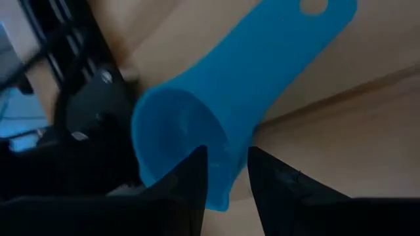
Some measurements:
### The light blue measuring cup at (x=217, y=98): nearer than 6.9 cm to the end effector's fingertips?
yes

